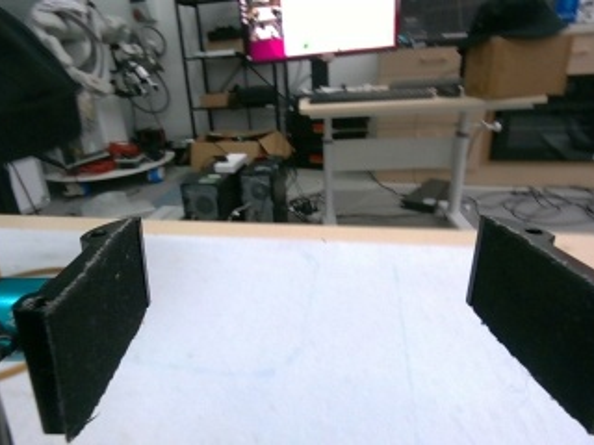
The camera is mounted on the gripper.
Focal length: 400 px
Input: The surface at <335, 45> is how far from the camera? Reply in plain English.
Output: About 164 centimeters.
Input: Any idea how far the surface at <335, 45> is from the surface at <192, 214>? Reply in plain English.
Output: Around 90 centimeters.
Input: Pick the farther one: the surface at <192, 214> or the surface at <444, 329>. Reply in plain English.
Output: The surface at <192, 214> is further away.
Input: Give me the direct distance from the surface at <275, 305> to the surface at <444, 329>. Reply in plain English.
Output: About 13 centimeters apart.
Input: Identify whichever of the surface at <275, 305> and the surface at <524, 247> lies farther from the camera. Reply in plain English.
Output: The surface at <275, 305> is further.
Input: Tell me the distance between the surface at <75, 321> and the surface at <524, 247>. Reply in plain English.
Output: Roughly 9 centimeters in a straight line.
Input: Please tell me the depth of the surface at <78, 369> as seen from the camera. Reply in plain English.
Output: 7 centimeters from the camera.
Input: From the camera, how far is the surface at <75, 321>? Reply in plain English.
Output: 7 centimeters from the camera.
